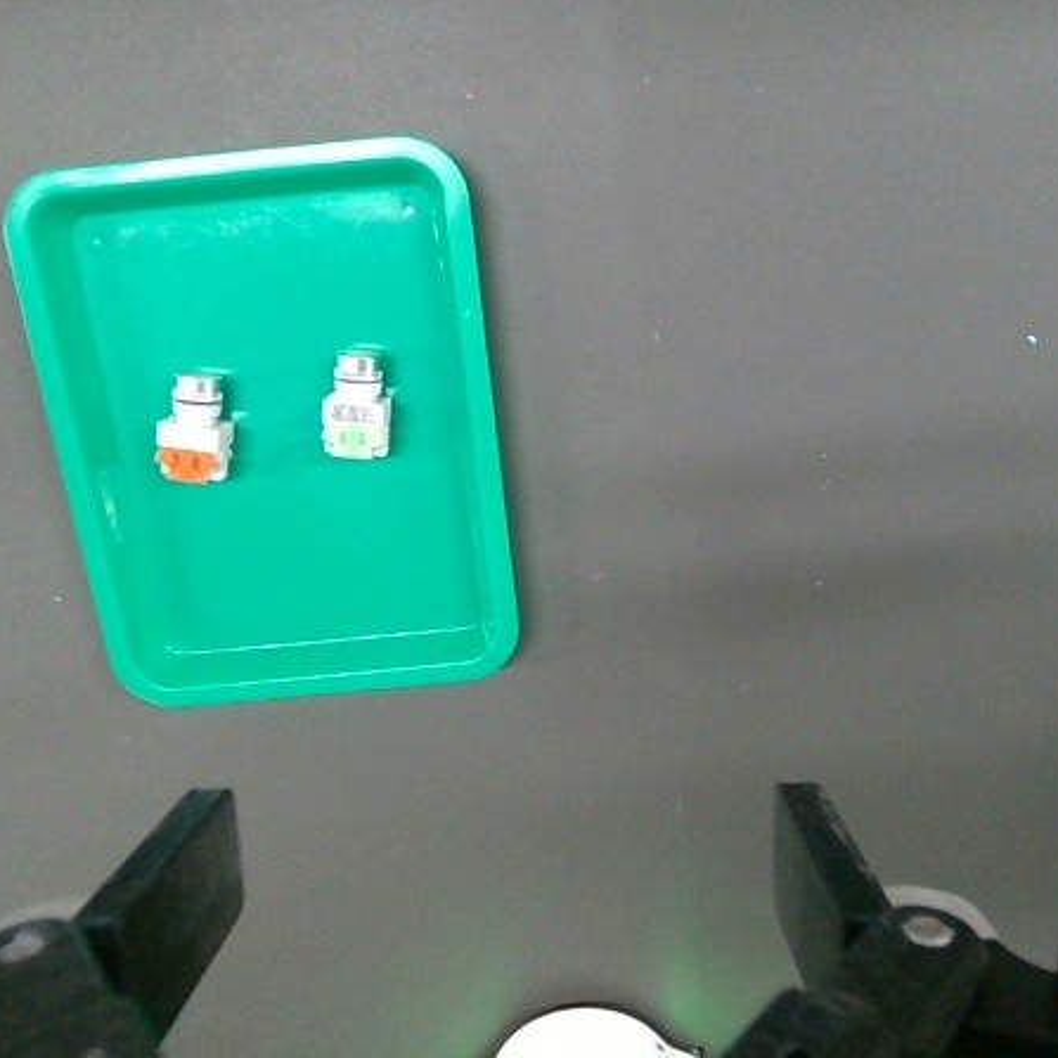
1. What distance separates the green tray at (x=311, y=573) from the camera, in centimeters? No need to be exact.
60 cm
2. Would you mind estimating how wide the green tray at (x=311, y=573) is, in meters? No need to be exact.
0.26 m
